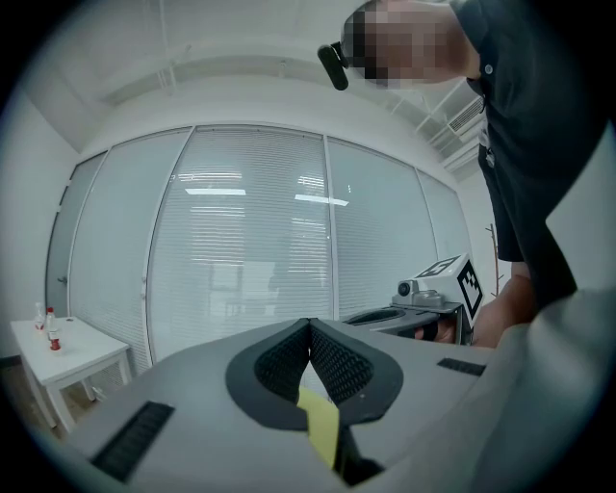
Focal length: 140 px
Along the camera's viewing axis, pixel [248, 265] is 73.3 centimetres out.
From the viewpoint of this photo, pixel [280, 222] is 82.2 centimetres away.
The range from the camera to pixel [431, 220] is 118.4 centimetres.
